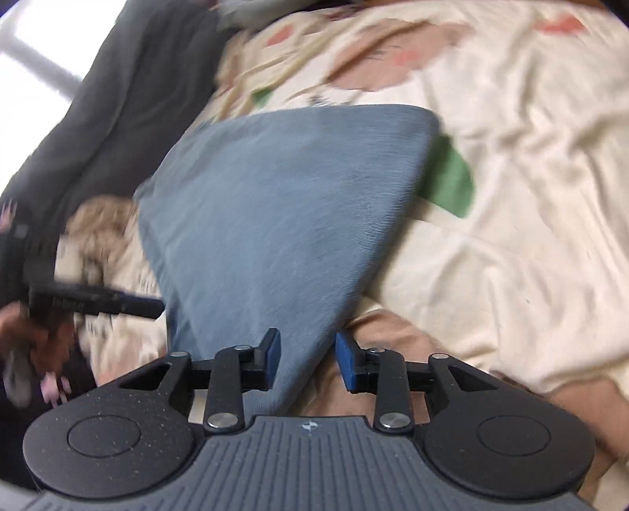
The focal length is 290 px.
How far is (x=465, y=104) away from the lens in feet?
0.66

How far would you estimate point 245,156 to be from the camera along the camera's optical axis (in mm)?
354

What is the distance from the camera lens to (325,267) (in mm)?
198

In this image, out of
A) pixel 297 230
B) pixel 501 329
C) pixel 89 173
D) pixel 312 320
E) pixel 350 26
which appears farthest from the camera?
pixel 89 173

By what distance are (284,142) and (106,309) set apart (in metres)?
0.25

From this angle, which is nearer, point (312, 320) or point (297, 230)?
point (312, 320)

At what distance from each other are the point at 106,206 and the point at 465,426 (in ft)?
2.88

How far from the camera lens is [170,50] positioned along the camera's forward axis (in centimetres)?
56.9

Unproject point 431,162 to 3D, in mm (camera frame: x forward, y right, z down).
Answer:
(202, 90, -81)

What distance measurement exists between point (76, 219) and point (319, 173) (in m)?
0.75

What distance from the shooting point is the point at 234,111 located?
0.53 metres

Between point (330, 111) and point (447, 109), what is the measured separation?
114mm

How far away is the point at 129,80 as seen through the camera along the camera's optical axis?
1.850 ft

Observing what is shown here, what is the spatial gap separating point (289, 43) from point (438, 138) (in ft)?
1.62

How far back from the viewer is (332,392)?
0.17m

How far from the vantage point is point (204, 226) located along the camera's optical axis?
32.7 centimetres

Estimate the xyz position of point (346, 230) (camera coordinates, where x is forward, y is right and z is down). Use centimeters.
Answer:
(20.1, 2.3, -2.6)

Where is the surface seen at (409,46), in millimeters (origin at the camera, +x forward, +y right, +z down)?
(282, 123, -282)

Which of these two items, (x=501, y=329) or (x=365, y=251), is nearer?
(x=501, y=329)

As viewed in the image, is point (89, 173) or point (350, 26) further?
point (89, 173)

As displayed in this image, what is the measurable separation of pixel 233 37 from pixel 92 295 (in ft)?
2.51

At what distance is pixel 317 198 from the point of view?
0.23 meters

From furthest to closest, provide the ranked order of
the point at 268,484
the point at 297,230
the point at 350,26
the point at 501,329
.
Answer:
1. the point at 350,26
2. the point at 297,230
3. the point at 501,329
4. the point at 268,484
